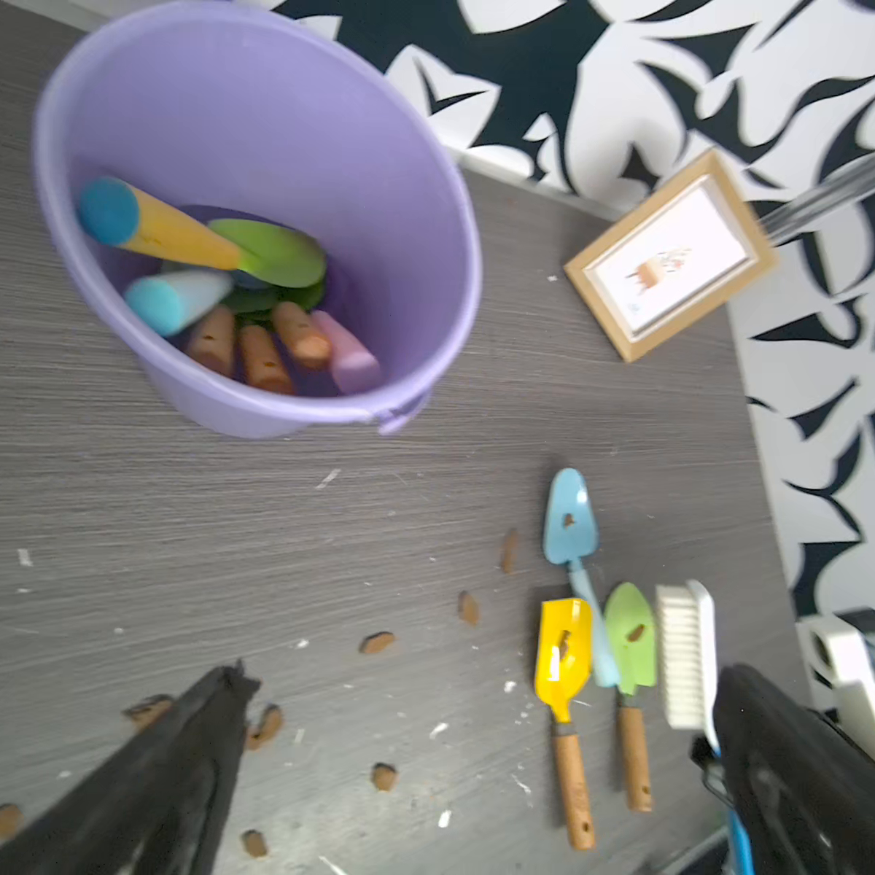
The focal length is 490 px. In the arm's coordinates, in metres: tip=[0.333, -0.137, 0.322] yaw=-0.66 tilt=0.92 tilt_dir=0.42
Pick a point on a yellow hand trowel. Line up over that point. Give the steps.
Yellow hand trowel: pixel (563, 648)
Where the gripper would land: (245, 621)
Error right in the picture ~ 0.279 m
Error up in the picture ~ -0.030 m
Picture right, in the arm's axes = (cos(yaw), sin(yaw)) = (cos(-0.66), sin(-0.66)) = (0.790, -0.613)
Picture up, in the arm's axes = (-sin(yaw), cos(yaw)) = (0.613, 0.790)
Move = error right * picture right + error up * picture up = 0.279 * (0.790, -0.613) + (-0.030) * (0.613, 0.790) = (0.202, -0.195) m
Goal = tip + move = (0.333, -0.137) + (0.202, -0.195) = (0.535, -0.332) m
Length of the move = sqrt(0.202**2 + (-0.195)**2) = 0.281 m
Lined up before the move (within 0.02 m)? 0.281 >= 0.02, so no
